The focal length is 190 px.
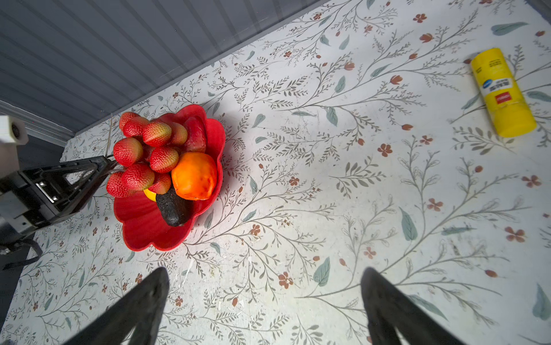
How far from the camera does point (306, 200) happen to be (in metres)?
0.282

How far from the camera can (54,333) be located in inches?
15.06

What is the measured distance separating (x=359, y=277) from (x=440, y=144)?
183mm

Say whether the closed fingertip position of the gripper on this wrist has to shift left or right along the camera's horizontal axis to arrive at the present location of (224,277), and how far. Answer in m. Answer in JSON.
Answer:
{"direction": "left", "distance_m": 0.065}

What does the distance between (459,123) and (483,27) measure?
0.146m

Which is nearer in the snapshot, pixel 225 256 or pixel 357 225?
pixel 357 225

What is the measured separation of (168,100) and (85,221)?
1.111 ft

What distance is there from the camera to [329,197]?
0.887 feet

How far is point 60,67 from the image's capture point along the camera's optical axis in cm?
48.9

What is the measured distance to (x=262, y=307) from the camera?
256mm

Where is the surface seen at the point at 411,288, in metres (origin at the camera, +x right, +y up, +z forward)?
(0.153, -0.118, 0.206)

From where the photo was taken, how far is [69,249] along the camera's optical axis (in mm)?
454

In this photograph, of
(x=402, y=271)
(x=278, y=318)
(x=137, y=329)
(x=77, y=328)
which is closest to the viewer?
(x=137, y=329)

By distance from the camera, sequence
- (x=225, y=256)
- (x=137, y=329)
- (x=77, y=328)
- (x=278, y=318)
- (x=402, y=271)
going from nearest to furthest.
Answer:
(x=137, y=329) < (x=402, y=271) < (x=278, y=318) < (x=225, y=256) < (x=77, y=328)

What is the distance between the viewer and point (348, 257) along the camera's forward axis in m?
0.238

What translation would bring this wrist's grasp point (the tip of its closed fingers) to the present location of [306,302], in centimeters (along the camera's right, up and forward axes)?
(4.6, -10.2, 14.4)

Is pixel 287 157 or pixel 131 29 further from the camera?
pixel 131 29

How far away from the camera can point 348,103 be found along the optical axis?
0.308 m

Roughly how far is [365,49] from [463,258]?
12.13 inches

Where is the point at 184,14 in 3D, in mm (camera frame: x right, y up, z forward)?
(-177, 308, 410)

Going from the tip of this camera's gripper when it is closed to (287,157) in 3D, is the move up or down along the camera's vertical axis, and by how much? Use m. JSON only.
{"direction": "up", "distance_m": 0.069}

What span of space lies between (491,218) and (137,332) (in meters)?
0.311

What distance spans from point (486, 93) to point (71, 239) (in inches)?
31.59

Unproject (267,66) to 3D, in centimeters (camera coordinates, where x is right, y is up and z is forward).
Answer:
(-0.1, 20.4, 40.9)

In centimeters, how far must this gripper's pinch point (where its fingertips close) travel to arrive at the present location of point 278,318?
19.5

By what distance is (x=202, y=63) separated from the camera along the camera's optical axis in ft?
1.673

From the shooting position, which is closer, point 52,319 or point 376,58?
point 376,58
